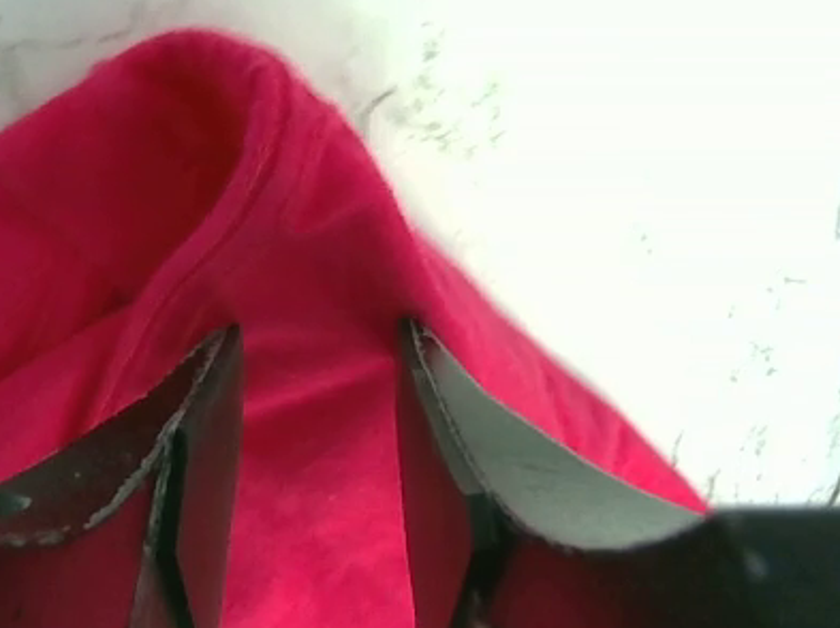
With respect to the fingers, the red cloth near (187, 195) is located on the left.
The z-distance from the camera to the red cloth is 0.149 meters.
